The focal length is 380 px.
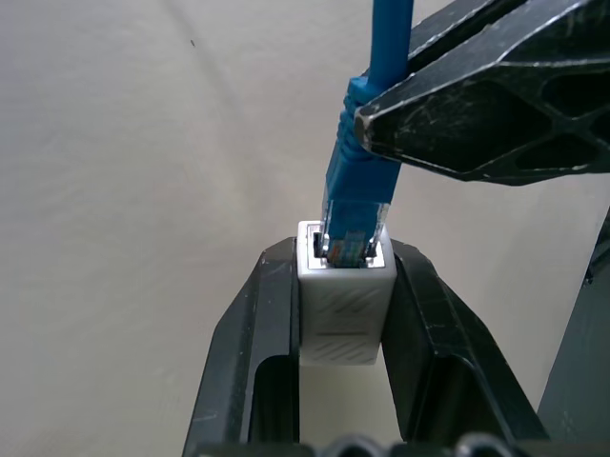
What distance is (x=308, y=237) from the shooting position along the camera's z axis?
8.1 centimetres

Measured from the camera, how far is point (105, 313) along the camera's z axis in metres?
0.087

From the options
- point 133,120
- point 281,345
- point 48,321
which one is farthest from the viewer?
point 133,120

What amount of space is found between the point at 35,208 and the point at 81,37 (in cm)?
5.0

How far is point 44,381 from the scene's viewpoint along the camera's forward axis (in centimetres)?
7.8

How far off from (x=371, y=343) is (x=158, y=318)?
5.2 centimetres

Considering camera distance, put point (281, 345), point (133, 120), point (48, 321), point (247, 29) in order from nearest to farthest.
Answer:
point (281, 345), point (48, 321), point (133, 120), point (247, 29)

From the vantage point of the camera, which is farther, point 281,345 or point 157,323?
point 157,323

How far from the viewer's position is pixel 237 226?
0.109 m

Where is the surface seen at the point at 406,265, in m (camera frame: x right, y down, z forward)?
(0.021, 0.007, 0.077)

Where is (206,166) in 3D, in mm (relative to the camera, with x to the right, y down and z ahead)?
(-29, -19, 109)

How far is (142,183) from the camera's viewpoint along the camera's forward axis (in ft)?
0.325

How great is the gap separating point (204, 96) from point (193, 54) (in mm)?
15

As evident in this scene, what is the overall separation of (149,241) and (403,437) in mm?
73

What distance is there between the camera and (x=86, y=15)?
0.339 feet

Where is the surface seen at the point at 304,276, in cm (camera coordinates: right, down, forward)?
(0.0, 0.9, 7.4)

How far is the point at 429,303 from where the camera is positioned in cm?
6.8

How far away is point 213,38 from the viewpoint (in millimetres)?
123

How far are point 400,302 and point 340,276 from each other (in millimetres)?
13

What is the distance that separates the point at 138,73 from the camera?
0.107 metres

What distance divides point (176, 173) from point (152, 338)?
0.044 metres

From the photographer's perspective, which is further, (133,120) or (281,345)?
(133,120)

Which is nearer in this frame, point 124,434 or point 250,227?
point 124,434
